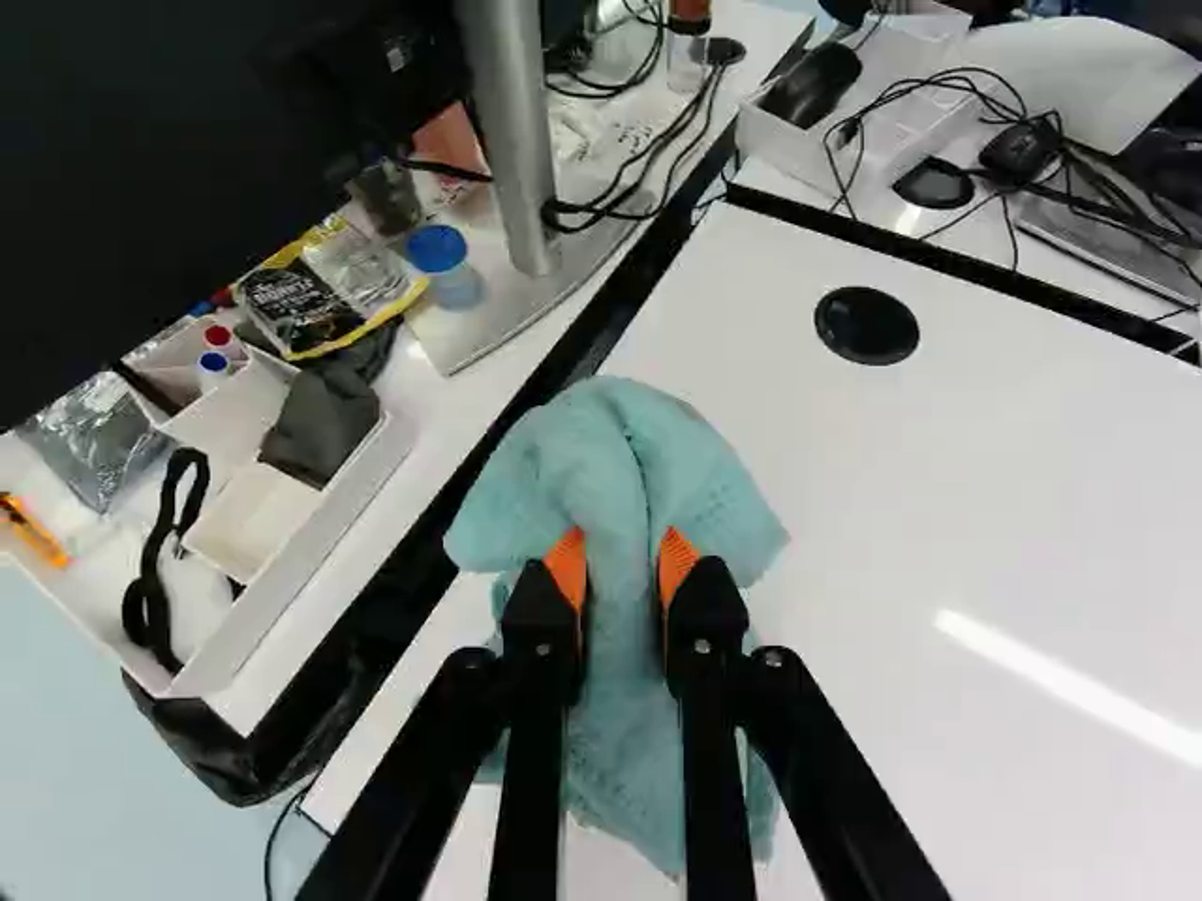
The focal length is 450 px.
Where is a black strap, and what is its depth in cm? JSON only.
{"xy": [138, 605], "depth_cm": 32.5}
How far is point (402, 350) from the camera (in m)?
0.433
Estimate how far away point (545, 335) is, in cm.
43.6
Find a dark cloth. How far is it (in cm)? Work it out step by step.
Position in the image: (323, 419)
Edge pixels: (296, 376), (378, 418)
Apparent size = sqrt((378 - 296)**2 + (418 - 376)**2) = 92 px
Actual size ~ 6.7 cm
Distance from the camera = focal length * actual size / apparent size = 450 * 6.7 / 92 = 32.8 cm
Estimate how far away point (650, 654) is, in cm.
12.6
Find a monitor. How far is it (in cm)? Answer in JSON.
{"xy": [153, 169], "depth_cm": 23.0}
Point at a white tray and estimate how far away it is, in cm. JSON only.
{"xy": [256, 629], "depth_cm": 30.8}
